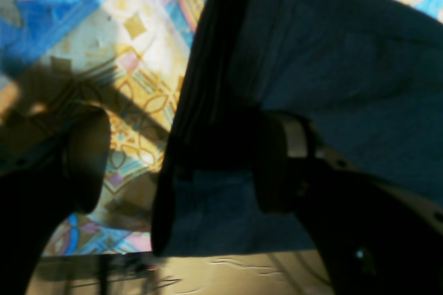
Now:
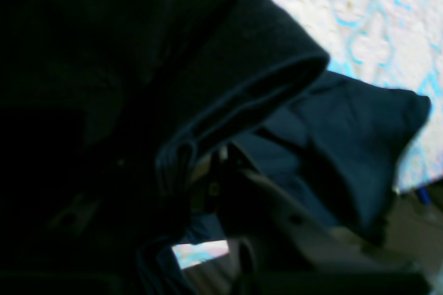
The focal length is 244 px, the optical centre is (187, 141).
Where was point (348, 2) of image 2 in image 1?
out of view
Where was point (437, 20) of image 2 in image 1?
out of view
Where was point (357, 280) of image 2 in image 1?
on the gripper
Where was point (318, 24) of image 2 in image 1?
out of view
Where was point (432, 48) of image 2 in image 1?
out of view
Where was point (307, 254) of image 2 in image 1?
on the gripper
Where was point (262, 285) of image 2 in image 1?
on the gripper
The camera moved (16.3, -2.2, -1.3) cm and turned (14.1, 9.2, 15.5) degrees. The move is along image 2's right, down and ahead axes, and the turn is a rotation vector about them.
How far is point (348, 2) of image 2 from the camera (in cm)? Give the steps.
Same point in image 1: out of view, so can't triangulate
Estimated depth ≈ 28.6 cm
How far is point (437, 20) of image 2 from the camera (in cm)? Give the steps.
Same point in image 1: out of view, so can't triangulate
Estimated depth ≈ 36.7 cm
